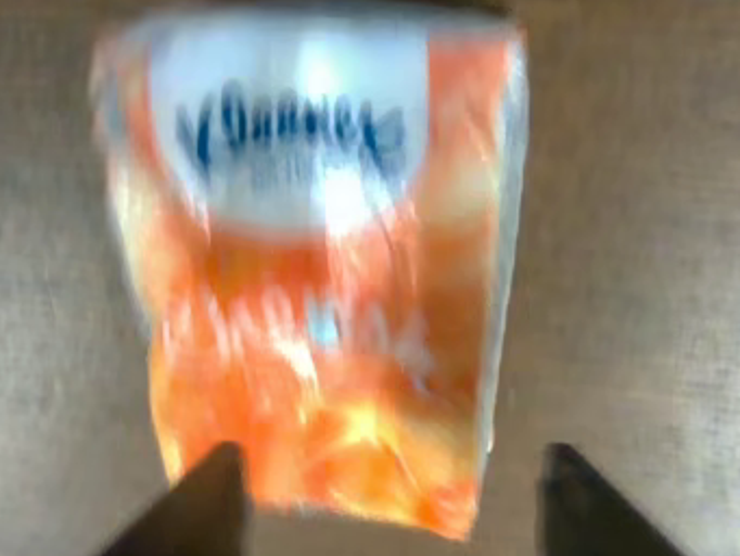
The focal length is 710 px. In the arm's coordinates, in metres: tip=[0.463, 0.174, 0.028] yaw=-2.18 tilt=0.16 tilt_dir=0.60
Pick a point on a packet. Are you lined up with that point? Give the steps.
Packet: pixel (311, 118)
Where the gripper would land: (387, 477)
Error right in the picture ≈ -0.009 m
Error up in the picture ≈ 0.048 m
Picture right, in the arm's axes = (cos(yaw), sin(yaw)) = (cos(-2.18), sin(-2.18)) = (-0.572, -0.820)
Picture up, in the arm's axes = (-sin(yaw), cos(yaw)) = (0.820, -0.572)
Move = error right × picture right + error up × picture up = -0.009 × (-0.572, -0.820) + 0.048 × (0.820, -0.572) = (0.045, -0.020) m
Target = tip + move = (0.463, 0.174) + (0.045, -0.020) = (0.508, 0.154) m
Length of the move = √(0.045² + (-0.020)²) = 0.049 m
Lined up (within 0.02 m)? 0.049 ≥ 0.02, so no
